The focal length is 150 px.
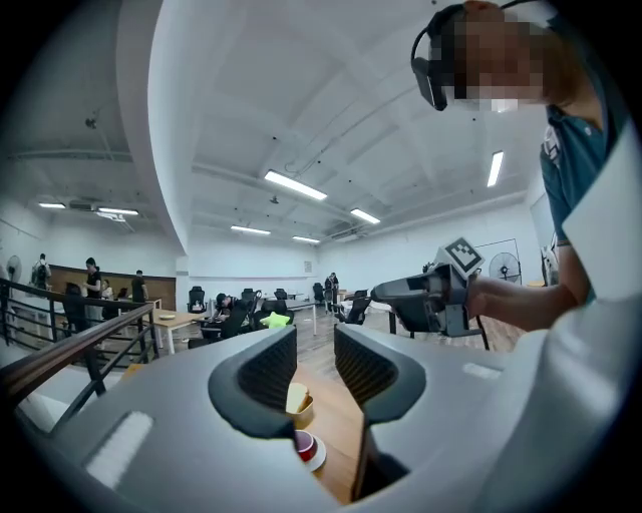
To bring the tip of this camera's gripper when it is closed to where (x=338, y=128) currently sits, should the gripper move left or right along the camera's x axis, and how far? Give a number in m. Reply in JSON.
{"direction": "right", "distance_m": 0.348}

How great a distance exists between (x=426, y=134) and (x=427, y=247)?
3315mm

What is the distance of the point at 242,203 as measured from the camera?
13.943ft

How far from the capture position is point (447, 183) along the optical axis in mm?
3644

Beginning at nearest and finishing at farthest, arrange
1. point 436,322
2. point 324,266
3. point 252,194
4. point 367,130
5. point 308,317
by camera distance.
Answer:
point 436,322 → point 367,130 → point 252,194 → point 308,317 → point 324,266

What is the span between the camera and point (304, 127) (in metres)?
2.206

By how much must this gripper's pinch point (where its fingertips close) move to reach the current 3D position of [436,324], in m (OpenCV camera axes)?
(0.187, 0.067, 0.088)

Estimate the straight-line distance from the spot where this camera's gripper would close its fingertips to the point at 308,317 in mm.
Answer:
5674

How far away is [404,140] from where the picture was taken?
2484mm

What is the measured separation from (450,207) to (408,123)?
3.084 metres

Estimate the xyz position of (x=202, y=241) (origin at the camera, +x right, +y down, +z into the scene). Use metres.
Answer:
(-4.256, -0.359, 4.703)

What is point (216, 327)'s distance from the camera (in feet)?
7.155

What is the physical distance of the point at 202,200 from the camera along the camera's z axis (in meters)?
3.651

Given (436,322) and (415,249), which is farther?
(415,249)

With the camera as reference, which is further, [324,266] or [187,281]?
[324,266]

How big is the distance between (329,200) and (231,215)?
325.6 cm

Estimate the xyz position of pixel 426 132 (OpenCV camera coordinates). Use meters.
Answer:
(2.192, -2.429, 2.194)

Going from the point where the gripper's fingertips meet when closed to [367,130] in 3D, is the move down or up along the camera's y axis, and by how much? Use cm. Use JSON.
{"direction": "up", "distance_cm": 234.4}

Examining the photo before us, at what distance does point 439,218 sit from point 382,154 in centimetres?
294.5

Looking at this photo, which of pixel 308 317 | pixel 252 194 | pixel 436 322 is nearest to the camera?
pixel 436 322

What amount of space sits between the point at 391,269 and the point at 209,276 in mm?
6588

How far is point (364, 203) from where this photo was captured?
5.032 m

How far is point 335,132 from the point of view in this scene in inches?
93.15

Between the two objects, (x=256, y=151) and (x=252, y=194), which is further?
(x=252, y=194)

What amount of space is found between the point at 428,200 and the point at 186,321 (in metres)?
6.147

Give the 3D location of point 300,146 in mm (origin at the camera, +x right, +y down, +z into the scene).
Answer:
(-363, -2069, 2606)

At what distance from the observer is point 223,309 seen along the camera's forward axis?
248.1 cm
